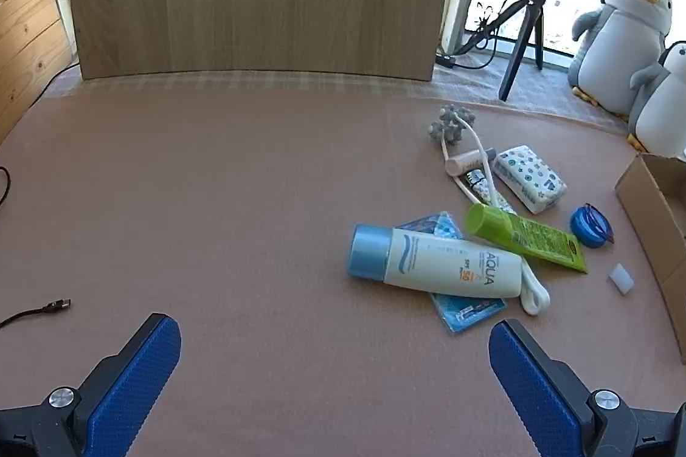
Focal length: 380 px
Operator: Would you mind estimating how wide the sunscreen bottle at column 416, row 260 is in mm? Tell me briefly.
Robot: Around 44 millimetres across.
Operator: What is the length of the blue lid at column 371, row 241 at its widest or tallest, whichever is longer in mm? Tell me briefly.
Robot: It measures roughly 41 millimetres.
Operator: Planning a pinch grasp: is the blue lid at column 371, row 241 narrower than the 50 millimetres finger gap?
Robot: yes
